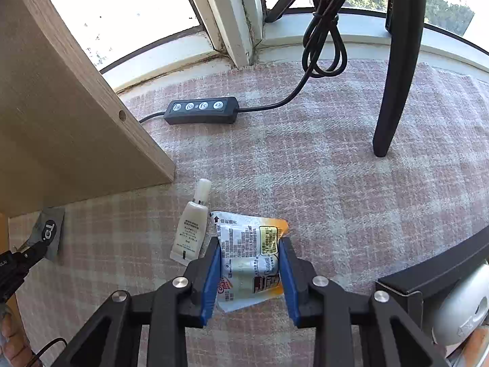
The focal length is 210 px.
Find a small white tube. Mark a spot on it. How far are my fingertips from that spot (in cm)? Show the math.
Where the fingertips would meet: at (251, 246), depth: about 12.9 cm
Small white tube: at (193, 230), depth: about 15.0 cm
Forward = object depth - fingertip depth = 15.0 - 12.9 = 2.1 cm
Right of the fingertips: about -4.4 cm
Down from the fingertips: about -0.5 cm
Total distance = sqrt(forward^2 + right^2 + down^2) = sqrt(2.1^2 + (-4.4)^2 + (-0.5)^2) = 4.9 cm
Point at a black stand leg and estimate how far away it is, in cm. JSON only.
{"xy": [395, 80], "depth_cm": 9.0}
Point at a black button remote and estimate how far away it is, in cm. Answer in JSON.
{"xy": [201, 109], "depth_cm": 16.4}
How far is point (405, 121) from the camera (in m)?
0.145
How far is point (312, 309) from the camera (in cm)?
6.5
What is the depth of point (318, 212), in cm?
14.4
